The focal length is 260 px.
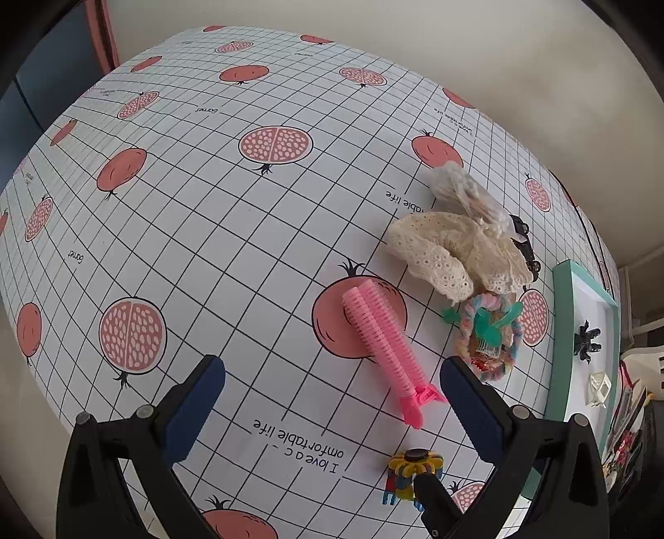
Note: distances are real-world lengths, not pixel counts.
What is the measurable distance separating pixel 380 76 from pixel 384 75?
1.2 centimetres

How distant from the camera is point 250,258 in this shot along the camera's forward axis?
182mm

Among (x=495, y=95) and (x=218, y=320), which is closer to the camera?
(x=218, y=320)

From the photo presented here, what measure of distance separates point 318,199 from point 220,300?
0.113 m

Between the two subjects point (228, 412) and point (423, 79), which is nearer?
point (228, 412)

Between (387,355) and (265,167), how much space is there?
0.185 meters

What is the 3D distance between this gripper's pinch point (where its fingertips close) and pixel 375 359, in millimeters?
45

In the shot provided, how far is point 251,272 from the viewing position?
0.179 meters

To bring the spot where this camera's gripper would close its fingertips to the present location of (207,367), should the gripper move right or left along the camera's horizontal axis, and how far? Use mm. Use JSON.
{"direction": "left", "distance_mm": 49}

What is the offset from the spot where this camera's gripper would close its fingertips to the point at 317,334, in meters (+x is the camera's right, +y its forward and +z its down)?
(-0.009, 0.044, -0.001)

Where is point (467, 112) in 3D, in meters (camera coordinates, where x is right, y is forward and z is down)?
(0.227, 0.306, -0.287)

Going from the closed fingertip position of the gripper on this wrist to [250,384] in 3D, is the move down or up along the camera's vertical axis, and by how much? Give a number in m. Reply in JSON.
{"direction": "down", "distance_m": 0.032}

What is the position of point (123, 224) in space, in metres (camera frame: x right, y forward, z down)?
(-0.189, 0.170, -0.056)

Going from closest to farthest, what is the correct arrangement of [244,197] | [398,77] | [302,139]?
[244,197] → [302,139] → [398,77]

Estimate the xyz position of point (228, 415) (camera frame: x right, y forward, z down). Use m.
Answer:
(-0.070, 0.148, 0.089)

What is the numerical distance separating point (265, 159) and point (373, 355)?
0.625 ft

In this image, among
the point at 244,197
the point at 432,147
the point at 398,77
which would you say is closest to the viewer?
the point at 244,197

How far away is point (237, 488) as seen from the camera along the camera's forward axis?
13.2 centimetres

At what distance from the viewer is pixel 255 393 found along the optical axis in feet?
0.512

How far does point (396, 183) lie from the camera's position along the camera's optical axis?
22.5 centimetres

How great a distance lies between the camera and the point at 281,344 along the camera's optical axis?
16.9 centimetres

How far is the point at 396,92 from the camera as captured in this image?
0.929 ft

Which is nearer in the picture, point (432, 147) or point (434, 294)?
point (434, 294)

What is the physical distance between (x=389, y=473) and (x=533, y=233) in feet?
1.047

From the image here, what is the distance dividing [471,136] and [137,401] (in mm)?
485

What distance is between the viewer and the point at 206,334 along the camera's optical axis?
0.529ft

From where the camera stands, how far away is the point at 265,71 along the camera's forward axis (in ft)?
0.850
